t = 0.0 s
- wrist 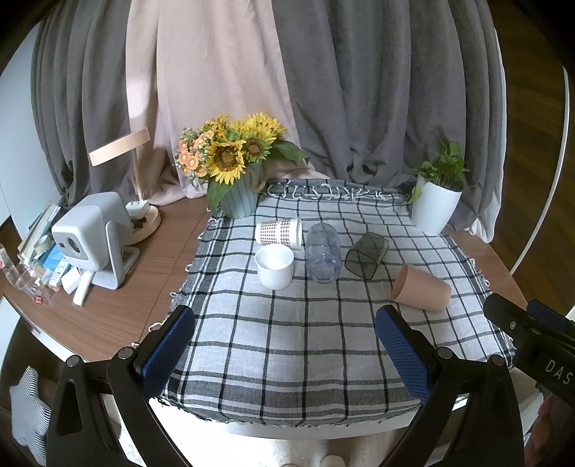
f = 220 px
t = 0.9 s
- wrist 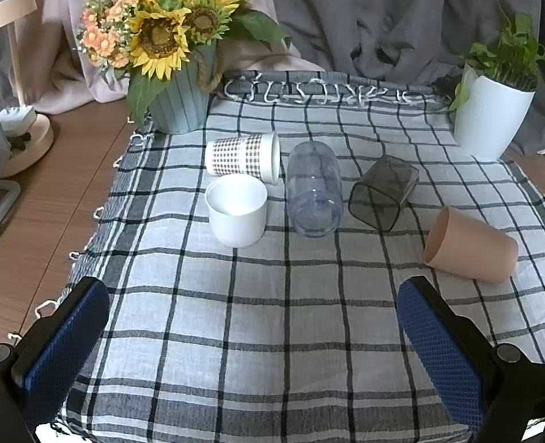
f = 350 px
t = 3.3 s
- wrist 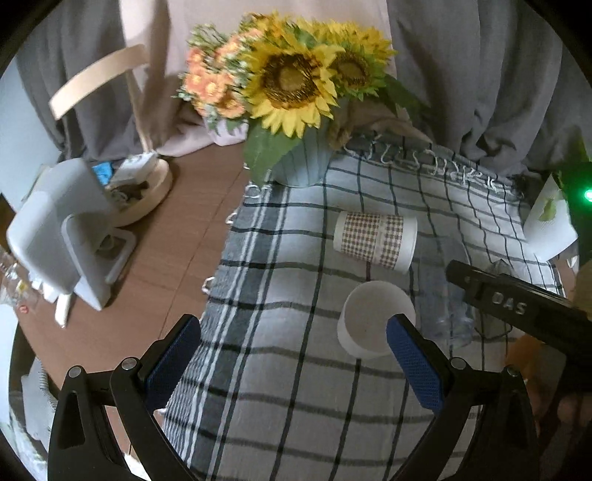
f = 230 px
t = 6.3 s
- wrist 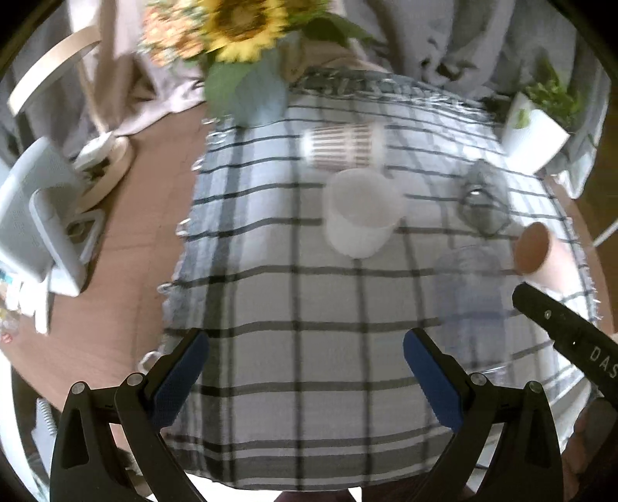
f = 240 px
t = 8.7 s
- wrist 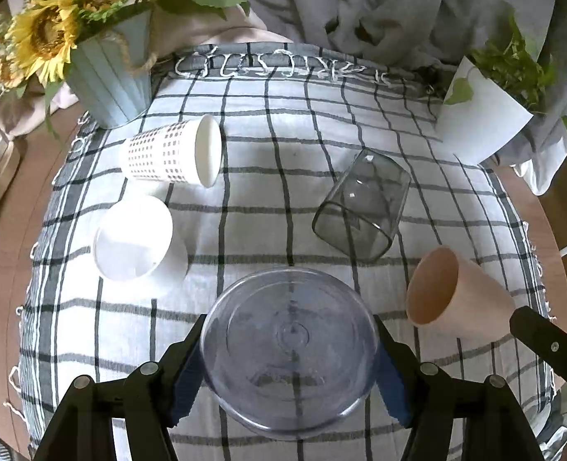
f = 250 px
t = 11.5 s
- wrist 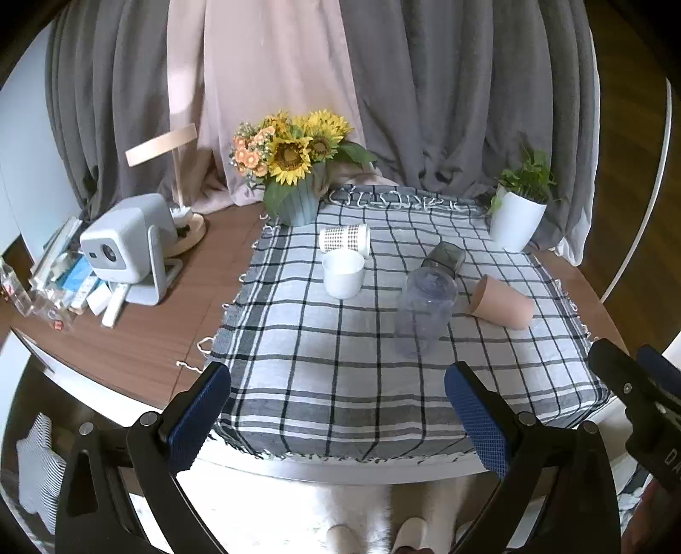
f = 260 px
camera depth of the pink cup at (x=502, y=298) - 363mm
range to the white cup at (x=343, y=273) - 437mm
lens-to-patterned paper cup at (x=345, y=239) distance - 491mm
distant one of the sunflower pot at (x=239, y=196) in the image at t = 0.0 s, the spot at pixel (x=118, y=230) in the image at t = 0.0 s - the sunflower pot at (x=239, y=196) in the image at t = 0.0 s
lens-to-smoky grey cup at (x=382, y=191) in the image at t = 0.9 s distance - 407mm
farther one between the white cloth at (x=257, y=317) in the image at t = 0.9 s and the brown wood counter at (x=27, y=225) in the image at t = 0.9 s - the brown wood counter
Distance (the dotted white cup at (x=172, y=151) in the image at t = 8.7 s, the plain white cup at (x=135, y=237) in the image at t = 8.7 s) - 83mm
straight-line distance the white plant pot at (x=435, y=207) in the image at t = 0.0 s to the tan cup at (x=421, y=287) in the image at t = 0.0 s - 285mm
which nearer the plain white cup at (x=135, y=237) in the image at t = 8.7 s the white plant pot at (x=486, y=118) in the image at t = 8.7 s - the plain white cup
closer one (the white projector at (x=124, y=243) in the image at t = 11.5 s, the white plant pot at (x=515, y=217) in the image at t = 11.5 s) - the white projector
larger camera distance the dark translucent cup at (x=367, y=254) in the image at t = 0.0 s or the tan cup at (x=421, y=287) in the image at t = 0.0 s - the dark translucent cup
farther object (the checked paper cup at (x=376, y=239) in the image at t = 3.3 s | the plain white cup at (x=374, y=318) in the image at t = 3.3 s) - the checked paper cup
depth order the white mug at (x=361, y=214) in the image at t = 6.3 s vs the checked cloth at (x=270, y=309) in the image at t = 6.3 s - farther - the checked cloth
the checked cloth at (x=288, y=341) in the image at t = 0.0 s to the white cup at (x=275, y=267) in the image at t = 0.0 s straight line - 137mm
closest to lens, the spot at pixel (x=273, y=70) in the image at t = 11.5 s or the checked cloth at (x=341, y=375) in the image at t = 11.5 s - the checked cloth at (x=341, y=375) in the image at t = 11.5 s
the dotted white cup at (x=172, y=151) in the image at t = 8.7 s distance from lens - 201mm
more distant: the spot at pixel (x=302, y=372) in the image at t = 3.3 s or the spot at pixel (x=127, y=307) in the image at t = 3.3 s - the spot at pixel (x=127, y=307) in the image at t = 3.3 s
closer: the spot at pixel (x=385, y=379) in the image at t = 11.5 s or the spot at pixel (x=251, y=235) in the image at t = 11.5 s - the spot at pixel (x=385, y=379) in the image at t = 11.5 s
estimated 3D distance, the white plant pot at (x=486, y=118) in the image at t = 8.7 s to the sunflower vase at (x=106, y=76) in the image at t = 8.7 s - 502mm
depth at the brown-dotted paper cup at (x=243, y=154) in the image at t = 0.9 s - 453mm
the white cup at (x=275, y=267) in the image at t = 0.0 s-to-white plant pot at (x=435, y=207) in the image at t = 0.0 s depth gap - 86mm
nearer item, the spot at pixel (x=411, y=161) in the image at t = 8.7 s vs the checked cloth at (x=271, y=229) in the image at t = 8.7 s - the checked cloth at (x=271, y=229) in the image at t = 8.7 s
